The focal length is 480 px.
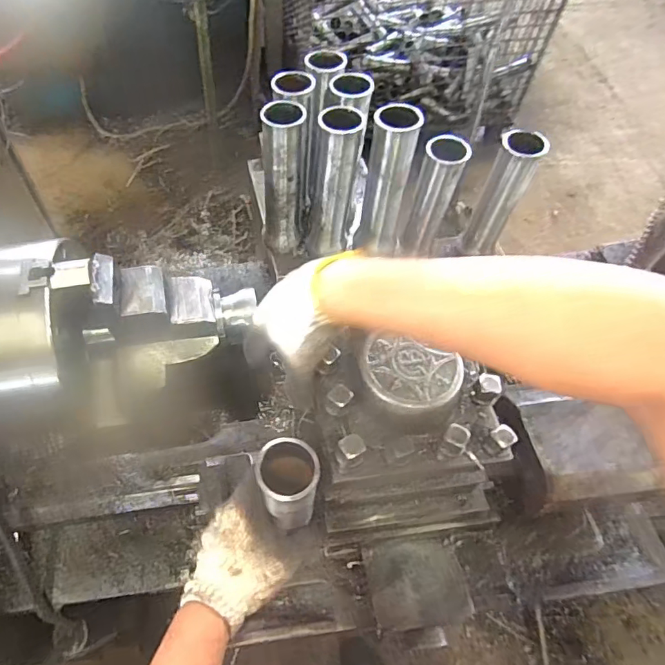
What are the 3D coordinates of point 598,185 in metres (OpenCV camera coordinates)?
(1.054, -0.591, 2.214)

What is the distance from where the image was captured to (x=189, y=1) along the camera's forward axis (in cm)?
146.3

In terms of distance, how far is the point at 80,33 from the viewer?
194.5cm

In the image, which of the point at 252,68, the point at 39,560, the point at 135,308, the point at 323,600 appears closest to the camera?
the point at 135,308

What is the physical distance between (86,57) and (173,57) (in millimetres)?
374

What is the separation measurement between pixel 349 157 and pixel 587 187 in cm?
199.7

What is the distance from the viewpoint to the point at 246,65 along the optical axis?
199.0 cm

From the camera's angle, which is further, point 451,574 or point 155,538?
point 155,538

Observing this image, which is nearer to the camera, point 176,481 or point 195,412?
point 176,481

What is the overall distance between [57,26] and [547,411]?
2.355 m

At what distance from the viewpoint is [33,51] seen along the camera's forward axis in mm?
1891

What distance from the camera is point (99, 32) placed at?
1970 millimetres

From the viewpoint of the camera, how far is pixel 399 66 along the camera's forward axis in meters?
1.939

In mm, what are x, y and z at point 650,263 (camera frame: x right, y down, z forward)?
(440, -94, 777)

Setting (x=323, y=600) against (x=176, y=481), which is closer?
(x=323, y=600)

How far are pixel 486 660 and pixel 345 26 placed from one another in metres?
2.189

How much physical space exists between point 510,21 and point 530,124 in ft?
1.312

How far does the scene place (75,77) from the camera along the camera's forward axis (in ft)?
6.601

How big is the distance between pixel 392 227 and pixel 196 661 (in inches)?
20.57

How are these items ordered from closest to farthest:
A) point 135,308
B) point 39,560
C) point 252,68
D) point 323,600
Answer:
1. point 135,308
2. point 323,600
3. point 39,560
4. point 252,68

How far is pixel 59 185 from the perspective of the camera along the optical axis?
199.7 cm

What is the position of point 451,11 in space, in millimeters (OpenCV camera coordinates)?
(457, -1316, 2163)

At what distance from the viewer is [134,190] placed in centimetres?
203.6
